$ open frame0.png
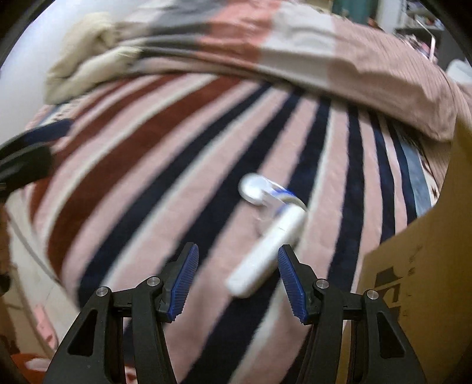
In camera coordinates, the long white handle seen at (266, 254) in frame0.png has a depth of 122 millimetres.
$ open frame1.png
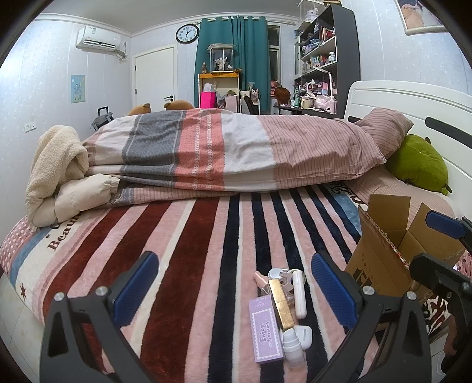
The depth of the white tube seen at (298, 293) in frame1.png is 248 millimetres.
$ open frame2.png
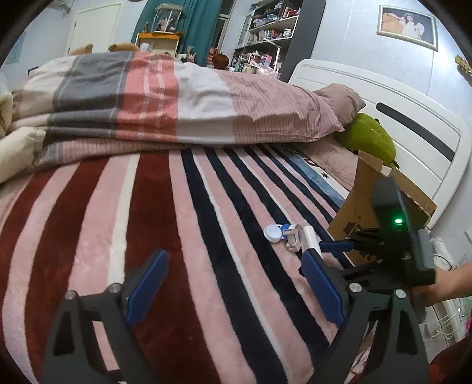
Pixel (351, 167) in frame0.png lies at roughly 220 millimetres from the camera.
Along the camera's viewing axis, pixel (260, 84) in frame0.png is 349 millimetres out.
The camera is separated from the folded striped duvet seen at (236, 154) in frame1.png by 572 millimetres.
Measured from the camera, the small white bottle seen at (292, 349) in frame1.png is 164 millimetres away.
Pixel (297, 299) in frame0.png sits 74 millimetres from the camera.
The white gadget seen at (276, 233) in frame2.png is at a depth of 273 millimetres.
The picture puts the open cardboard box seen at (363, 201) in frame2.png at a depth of 256 millimetres.
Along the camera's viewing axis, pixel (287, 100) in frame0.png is 312 millimetres out.
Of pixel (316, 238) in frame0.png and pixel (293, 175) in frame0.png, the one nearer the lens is pixel (316, 238) in frame0.png.
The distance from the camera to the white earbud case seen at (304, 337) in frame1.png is 190 millimetres.
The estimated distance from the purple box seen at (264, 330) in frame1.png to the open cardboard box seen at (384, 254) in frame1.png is 191 millimetres.
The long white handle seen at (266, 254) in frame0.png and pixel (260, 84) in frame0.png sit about 382 millimetres from each other.
